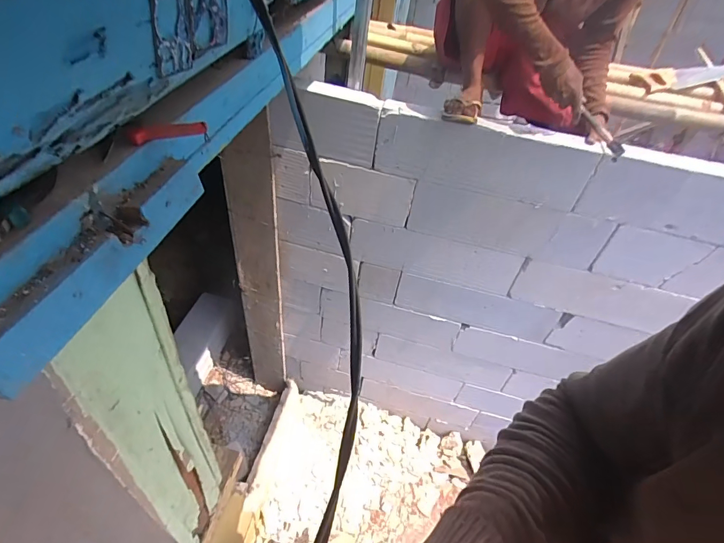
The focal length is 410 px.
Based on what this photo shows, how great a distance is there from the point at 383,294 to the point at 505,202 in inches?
24.35

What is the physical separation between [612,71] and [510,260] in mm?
656

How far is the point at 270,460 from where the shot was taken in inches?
75.13

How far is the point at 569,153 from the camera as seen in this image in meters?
1.082

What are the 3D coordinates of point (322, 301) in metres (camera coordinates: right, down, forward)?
(-0.168, 0.129, 1.774)

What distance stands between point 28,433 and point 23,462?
0.108 feet

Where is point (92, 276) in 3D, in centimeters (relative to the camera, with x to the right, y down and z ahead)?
(-27.3, 0.5, 41.4)

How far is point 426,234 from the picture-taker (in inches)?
53.97

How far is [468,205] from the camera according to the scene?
4.105 feet

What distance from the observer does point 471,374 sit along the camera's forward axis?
183.2 centimetres

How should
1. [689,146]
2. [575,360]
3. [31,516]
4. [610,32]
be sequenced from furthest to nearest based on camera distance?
[575,360] > [689,146] > [610,32] > [31,516]

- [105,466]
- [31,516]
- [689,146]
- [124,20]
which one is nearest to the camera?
[124,20]

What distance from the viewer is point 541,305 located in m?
1.456

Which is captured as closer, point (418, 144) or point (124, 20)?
point (124, 20)

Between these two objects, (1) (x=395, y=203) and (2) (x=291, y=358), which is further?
(2) (x=291, y=358)

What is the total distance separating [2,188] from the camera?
33.4cm

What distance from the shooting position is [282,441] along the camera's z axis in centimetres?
198.2

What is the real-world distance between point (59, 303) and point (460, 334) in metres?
1.475

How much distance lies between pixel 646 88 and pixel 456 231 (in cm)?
72.2

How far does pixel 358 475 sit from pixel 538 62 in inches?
73.87

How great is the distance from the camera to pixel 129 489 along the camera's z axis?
68.3cm

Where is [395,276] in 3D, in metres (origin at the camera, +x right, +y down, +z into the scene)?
(0.127, 0.020, 1.547)

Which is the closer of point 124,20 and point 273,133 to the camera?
point 124,20
